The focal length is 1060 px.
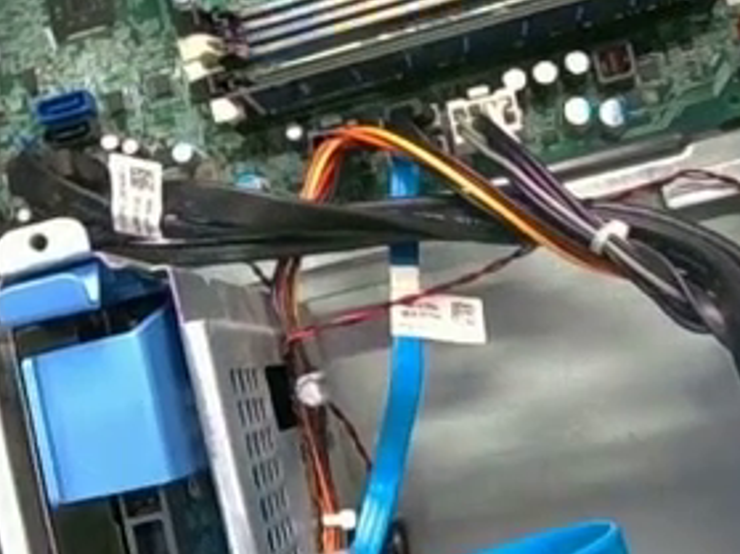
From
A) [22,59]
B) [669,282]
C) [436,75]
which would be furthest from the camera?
[22,59]

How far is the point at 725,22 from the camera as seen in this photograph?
0.308 m

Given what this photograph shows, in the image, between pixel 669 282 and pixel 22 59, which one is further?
pixel 22 59

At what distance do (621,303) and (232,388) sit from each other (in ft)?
0.531

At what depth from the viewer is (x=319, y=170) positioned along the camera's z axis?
28.0 centimetres

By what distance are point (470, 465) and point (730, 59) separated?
0.460ft

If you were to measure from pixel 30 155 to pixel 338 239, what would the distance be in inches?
3.35

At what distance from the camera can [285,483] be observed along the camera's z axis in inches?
9.10

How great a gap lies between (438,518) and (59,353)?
0.177 meters

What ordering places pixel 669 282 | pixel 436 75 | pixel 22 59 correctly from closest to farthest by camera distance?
1. pixel 669 282
2. pixel 436 75
3. pixel 22 59

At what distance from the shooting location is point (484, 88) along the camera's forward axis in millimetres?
293

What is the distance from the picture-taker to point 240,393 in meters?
0.207

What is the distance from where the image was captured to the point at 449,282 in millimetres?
266

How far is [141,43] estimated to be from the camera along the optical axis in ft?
1.076

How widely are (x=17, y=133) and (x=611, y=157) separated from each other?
18.3cm

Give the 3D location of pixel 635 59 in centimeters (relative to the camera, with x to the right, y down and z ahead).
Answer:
(7.4, -6.1, 30.5)

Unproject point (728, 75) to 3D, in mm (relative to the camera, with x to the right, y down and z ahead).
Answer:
(101, -57, 307)

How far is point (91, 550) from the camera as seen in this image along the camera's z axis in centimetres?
17.9

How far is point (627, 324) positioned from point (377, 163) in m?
0.092

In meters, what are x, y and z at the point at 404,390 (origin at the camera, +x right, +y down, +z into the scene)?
(0.008, 0.028, 0.259)

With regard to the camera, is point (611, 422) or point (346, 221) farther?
point (611, 422)

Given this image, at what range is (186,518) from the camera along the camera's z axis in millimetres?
181
